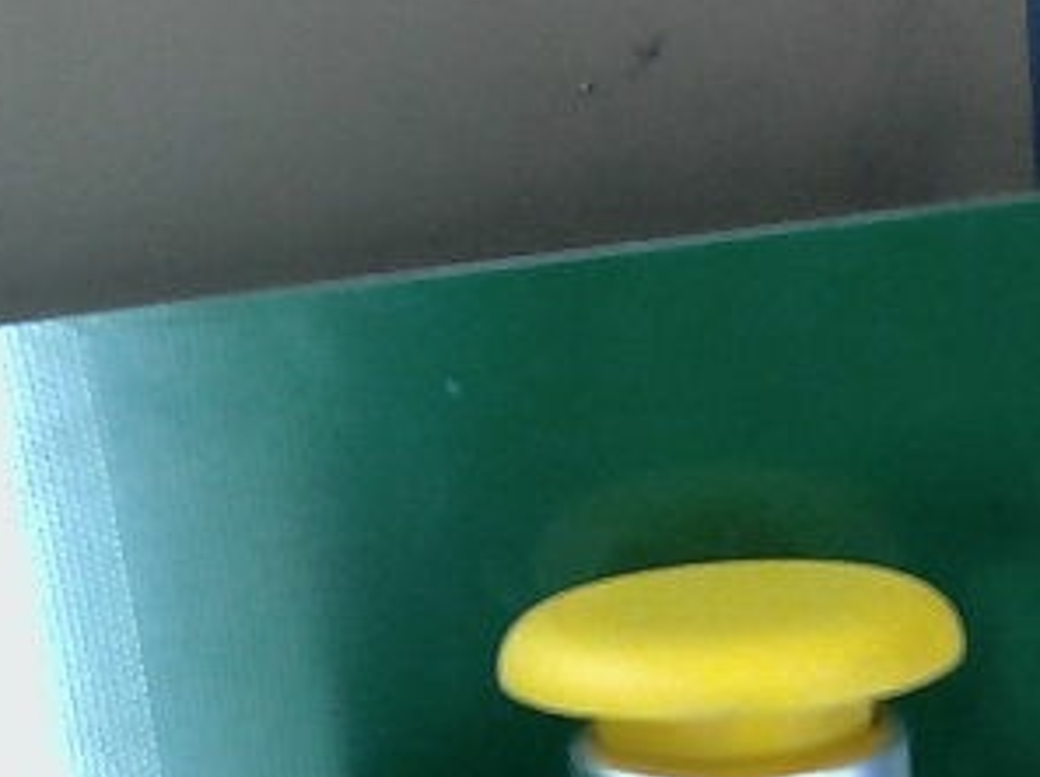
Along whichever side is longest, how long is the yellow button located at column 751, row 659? Approximately 42 mm
